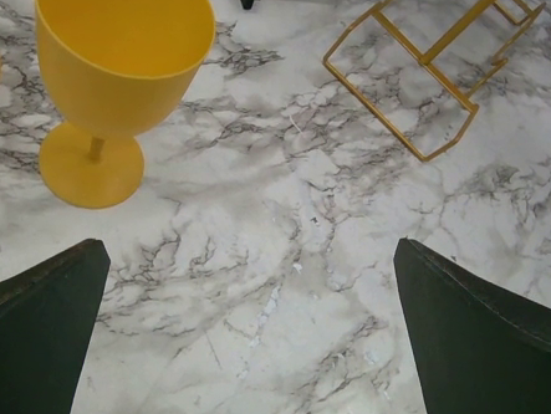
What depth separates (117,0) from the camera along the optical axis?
10.23 inches

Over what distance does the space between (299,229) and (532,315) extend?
328 millimetres

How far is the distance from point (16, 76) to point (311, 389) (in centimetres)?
32.4

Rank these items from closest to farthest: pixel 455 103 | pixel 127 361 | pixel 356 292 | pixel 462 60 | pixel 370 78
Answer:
pixel 127 361
pixel 356 292
pixel 370 78
pixel 455 103
pixel 462 60

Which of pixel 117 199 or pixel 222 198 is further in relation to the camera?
pixel 222 198

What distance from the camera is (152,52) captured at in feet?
0.926

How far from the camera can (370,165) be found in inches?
18.65

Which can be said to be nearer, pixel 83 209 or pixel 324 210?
pixel 83 209

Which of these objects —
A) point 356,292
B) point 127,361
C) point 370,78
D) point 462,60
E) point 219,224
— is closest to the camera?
point 127,361

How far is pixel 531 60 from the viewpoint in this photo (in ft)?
2.200

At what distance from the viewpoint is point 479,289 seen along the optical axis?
0.336 feet

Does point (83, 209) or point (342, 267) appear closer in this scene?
point (83, 209)

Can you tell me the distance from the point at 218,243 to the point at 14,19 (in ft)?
0.786

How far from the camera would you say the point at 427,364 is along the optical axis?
12.3 centimetres

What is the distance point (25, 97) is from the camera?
35.8 centimetres

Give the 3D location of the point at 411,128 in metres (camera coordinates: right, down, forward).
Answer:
(0.145, -0.084, 0.518)

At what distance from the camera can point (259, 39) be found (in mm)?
475

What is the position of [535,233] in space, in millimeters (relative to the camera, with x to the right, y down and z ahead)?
(288, 29, 540)

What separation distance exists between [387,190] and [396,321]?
0.124m

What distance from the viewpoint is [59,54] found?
0.683ft

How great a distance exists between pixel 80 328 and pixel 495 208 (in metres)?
0.494

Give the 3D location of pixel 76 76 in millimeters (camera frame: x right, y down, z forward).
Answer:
(-89, -59, 215)

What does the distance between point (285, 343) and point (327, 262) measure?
0.259ft
